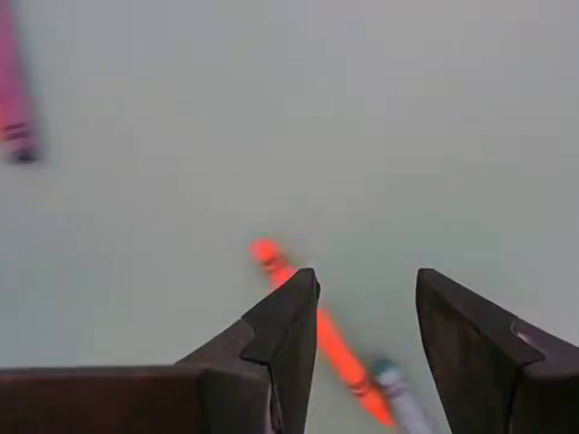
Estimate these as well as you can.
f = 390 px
With x counting up from the image's left edge, would assigning the purple crayon at pixel [1, 59]'s x to the orange crayon at pixel [269, 254] by mistake give an x that is too large or too small? Answer in JSON. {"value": "too small"}
Between the claim that the orange crayon at pixel [269, 254] is further left than the purple crayon at pixel [1, 59] and the claim that the purple crayon at pixel [1, 59] is further left than the orange crayon at pixel [269, 254], which is correct, the second claim or the first claim? Answer in JSON. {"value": "the second claim"}
